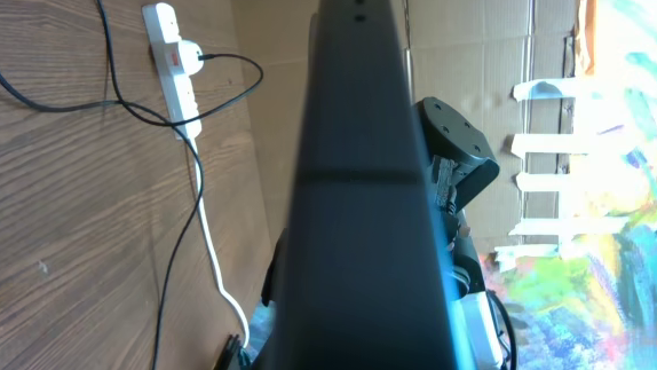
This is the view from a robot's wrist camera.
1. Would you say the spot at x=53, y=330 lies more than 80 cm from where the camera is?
no
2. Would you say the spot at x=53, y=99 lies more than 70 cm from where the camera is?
no
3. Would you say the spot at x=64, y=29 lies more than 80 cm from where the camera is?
no
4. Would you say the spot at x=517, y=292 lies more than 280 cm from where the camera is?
no
